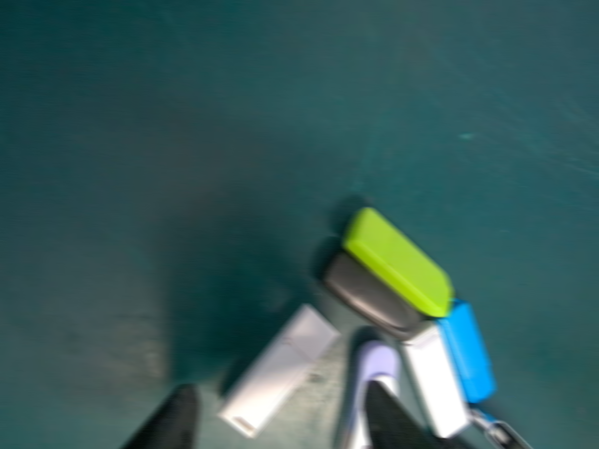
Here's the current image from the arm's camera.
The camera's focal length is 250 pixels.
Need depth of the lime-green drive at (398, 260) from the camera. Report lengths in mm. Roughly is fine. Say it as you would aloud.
one hundred four millimetres
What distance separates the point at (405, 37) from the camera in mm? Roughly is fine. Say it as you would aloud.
one hundred ten millimetres
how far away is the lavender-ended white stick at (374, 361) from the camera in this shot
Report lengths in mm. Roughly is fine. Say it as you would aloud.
one hundred twelve millimetres
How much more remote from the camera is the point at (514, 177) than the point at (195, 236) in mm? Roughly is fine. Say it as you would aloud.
thirty-five millimetres
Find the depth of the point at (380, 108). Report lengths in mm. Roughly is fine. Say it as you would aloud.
one hundred ten millimetres
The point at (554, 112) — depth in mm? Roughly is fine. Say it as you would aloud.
one hundred thirty-three millimetres
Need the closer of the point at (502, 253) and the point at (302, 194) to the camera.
the point at (302, 194)
